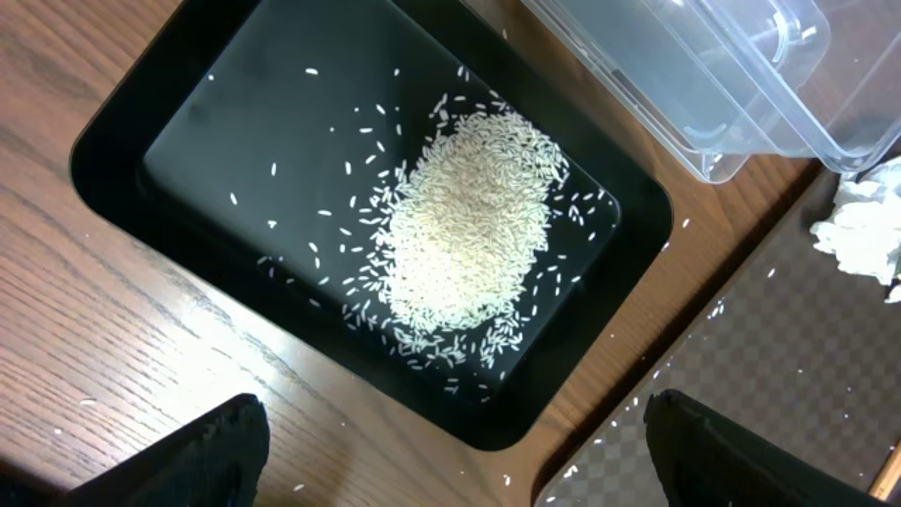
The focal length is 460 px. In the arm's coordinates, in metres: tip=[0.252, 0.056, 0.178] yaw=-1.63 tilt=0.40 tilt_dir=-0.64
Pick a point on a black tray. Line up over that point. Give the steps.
Black tray: pixel (217, 110)
Going straight down, the gripper lands at: (381, 273)
Gap right in the picture ≈ -0.088 m
Gap up in the picture ≈ 0.092 m
Picture right, in the arm's axes = (cos(yaw), sin(yaw)) = (cos(-1.63), sin(-1.63)) = (-0.059, -0.998)
Picture up, in the arm's axes = (-sin(yaw), cos(yaw)) = (0.998, -0.059)
Move = gap right × picture right + gap up × picture up = -0.088 × (-0.059, -0.998) + 0.092 × (0.998, -0.059) = (0.097, 0.082) m
New position = tip + move = (0.252, 0.056) + (0.097, 0.082) = (0.349, 0.138) m
Length of the move = √(0.097² + 0.082²) = 0.127 m
Lined up already (within 0.02 m)? 0.127 ≥ 0.02, so no
